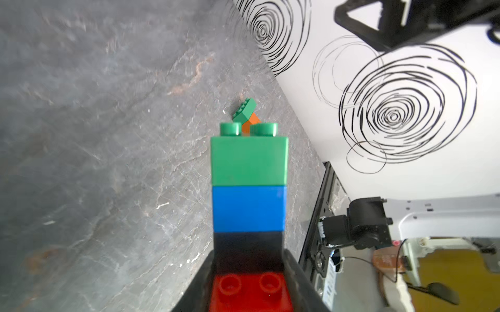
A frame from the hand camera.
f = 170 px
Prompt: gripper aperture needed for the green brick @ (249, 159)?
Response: 0.020 metres.

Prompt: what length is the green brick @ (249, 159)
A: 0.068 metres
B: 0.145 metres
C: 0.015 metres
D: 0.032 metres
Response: D

